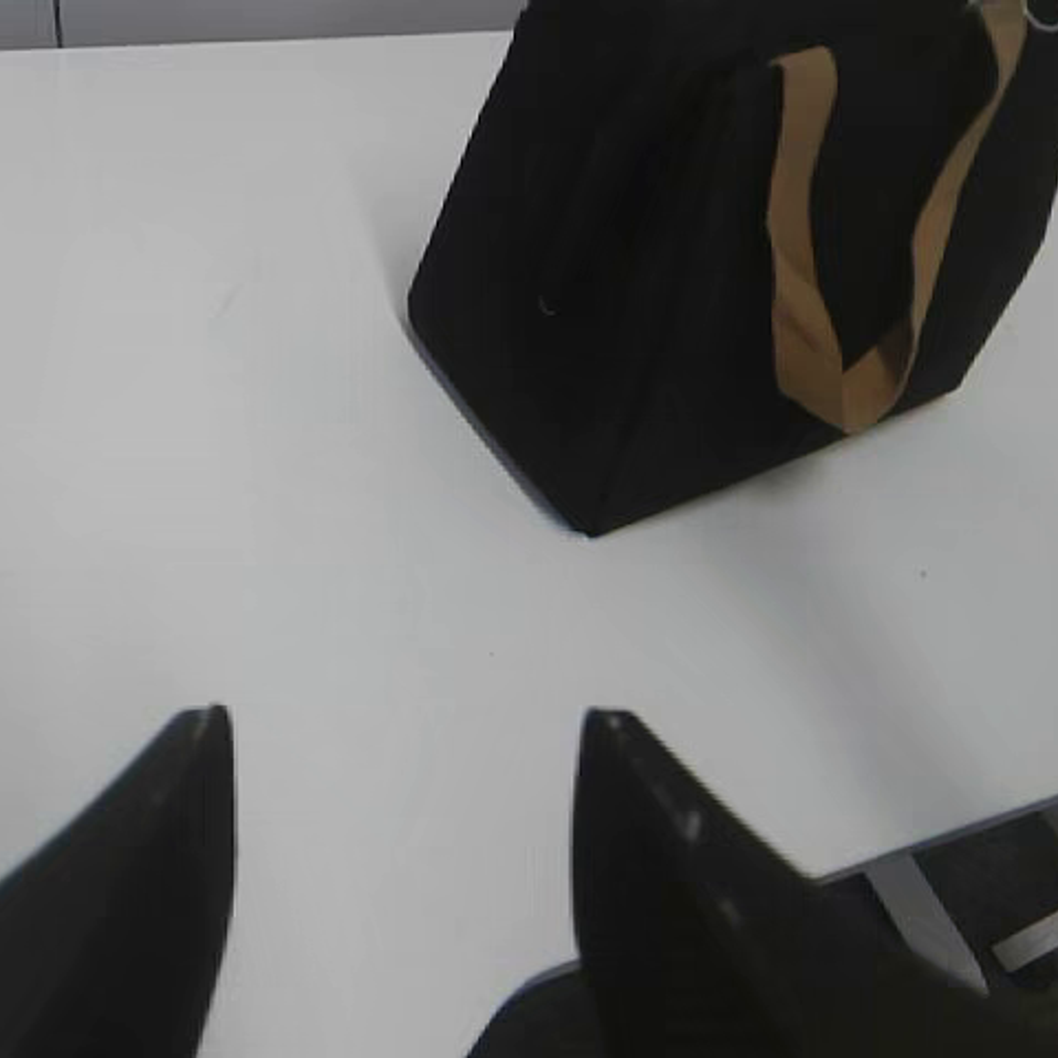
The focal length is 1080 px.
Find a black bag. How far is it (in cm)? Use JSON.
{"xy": [743, 225], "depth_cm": 32.7}
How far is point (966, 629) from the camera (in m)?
0.401
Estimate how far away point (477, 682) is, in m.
0.368
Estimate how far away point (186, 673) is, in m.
0.359
